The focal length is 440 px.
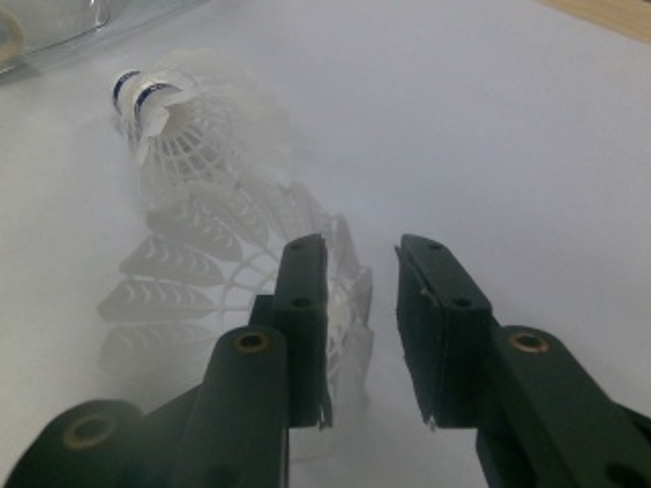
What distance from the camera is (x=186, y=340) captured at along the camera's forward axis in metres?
0.15

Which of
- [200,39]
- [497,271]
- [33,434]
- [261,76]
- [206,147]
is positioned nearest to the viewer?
[33,434]

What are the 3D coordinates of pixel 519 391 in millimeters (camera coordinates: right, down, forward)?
(27, 20, 61)

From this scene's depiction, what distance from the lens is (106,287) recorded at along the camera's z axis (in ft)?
0.56

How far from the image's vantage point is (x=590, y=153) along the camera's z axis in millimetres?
213

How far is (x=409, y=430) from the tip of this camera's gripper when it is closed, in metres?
0.06

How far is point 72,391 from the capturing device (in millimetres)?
148

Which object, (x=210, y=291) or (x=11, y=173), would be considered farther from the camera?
(x=11, y=173)

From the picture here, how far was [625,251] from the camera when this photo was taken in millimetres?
180

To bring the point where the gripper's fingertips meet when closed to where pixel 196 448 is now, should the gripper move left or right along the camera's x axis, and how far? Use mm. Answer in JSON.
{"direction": "left", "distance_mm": 23}

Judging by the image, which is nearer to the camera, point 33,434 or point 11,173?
point 33,434

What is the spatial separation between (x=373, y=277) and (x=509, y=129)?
115 mm

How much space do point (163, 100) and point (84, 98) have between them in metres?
0.09

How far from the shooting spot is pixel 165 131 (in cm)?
19.6

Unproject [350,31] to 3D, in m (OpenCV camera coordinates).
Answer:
(0.016, -0.135, 0.279)

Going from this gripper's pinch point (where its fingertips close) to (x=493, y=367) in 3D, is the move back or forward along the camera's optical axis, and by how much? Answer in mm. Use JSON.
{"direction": "back", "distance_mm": 42}

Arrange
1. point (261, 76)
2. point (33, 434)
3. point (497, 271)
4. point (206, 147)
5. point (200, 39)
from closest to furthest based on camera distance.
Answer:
1. point (33, 434)
2. point (497, 271)
3. point (206, 147)
4. point (261, 76)
5. point (200, 39)

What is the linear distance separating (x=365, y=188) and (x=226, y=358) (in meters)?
0.14

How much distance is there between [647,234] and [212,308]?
180mm

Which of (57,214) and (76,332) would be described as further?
(57,214)

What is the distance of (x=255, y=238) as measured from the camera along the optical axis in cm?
17.5

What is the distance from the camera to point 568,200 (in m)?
0.20

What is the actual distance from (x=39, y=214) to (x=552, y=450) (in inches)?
8.34

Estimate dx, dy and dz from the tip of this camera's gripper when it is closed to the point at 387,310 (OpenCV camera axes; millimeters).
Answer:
(15, 18, 53)

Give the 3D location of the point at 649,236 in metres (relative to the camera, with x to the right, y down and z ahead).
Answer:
(0.136, -0.003, 0.184)

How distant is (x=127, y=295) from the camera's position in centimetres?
16.9

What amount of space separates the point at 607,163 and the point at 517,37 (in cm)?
11.1
